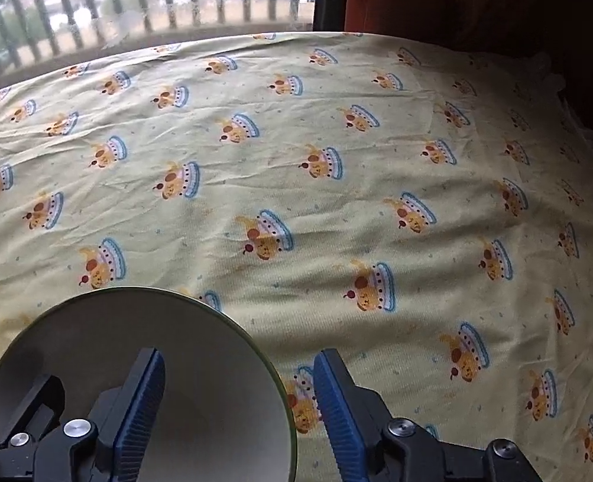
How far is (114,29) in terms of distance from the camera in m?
1.59

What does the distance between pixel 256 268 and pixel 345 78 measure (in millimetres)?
249

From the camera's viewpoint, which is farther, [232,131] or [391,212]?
[232,131]

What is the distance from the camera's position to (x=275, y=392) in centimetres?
12.1

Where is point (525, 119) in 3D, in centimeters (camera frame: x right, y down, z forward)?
(30.3, -16.0, 38.9)

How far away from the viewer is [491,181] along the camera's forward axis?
30.4 centimetres

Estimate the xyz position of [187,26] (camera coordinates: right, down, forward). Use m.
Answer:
(-0.552, -1.201, 1.706)

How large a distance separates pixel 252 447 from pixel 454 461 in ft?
0.25

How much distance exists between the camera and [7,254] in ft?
0.72

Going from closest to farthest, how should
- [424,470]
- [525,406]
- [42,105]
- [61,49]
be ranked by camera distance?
1. [424,470]
2. [525,406]
3. [42,105]
4. [61,49]

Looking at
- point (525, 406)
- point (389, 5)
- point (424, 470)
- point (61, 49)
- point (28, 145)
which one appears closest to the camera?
point (424, 470)

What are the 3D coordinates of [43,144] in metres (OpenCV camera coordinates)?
(-0.240, -0.100, 0.284)

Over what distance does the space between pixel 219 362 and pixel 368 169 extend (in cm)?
21.7

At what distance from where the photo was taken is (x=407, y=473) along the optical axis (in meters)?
0.06

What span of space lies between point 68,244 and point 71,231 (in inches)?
0.47

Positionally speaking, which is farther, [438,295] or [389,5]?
[389,5]

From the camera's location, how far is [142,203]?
0.26m

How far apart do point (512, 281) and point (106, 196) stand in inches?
12.98

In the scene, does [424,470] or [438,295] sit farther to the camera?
[438,295]

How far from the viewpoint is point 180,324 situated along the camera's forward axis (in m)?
0.13

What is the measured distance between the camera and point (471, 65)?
42.3 cm

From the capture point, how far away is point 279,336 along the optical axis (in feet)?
0.70

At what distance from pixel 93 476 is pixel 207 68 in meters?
0.39
